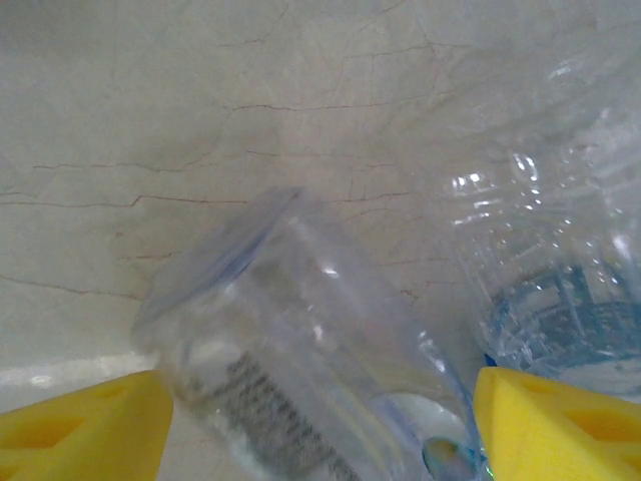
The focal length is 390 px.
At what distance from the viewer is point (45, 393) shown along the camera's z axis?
0.115 meters

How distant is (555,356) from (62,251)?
0.169 meters

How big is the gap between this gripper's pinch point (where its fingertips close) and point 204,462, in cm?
6.8

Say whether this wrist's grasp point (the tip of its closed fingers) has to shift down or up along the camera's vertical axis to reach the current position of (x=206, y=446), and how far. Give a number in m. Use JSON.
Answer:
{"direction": "down", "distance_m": 0.034}

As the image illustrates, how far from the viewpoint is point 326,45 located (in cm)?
10.7

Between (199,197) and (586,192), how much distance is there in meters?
0.132

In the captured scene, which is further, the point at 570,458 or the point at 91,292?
the point at 91,292

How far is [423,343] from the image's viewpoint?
139 mm

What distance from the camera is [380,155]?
0.388 feet

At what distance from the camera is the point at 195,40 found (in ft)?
0.329

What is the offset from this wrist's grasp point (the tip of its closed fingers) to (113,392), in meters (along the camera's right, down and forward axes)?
(-0.043, -0.005, -0.013)

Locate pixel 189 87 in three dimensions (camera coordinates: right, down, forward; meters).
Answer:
(-0.033, -0.040, 0.103)

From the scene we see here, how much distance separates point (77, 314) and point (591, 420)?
0.125 metres

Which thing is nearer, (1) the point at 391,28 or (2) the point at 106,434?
(2) the point at 106,434

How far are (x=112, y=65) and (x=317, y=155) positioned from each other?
57 mm

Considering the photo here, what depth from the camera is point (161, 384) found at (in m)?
0.089

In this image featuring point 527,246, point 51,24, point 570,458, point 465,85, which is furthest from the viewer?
point 527,246

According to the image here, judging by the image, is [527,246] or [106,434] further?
[527,246]

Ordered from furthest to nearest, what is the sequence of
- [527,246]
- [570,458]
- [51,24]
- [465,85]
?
[527,246]
[465,85]
[51,24]
[570,458]

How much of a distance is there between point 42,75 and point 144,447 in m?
0.090

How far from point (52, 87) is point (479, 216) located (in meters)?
0.128

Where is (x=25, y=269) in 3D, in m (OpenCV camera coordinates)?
(-0.078, 0.007, 0.105)

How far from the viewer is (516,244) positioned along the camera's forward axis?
0.138 metres

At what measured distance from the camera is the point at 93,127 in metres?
0.100

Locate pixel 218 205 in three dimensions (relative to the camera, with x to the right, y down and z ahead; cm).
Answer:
(-2.8, -1.0, 11.2)

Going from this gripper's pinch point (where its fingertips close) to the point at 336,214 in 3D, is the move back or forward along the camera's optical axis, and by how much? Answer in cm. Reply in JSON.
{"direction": "forward", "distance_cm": 2.7}

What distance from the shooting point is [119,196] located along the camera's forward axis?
10.6cm
